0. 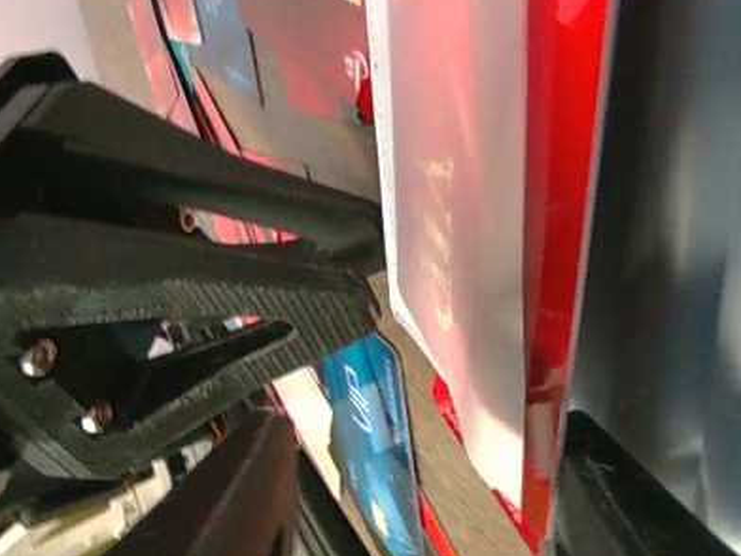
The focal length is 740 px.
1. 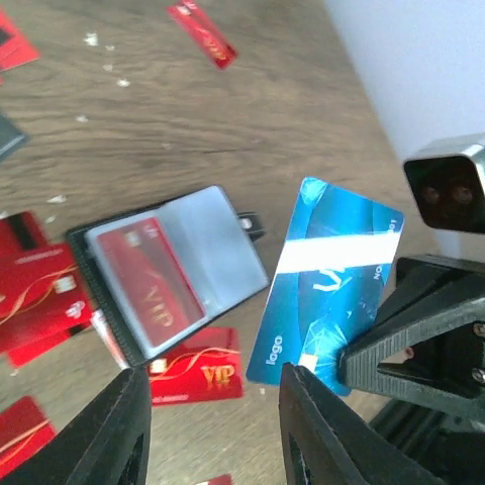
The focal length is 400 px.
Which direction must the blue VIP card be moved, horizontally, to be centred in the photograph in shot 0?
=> Right
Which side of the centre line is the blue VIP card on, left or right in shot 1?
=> Right
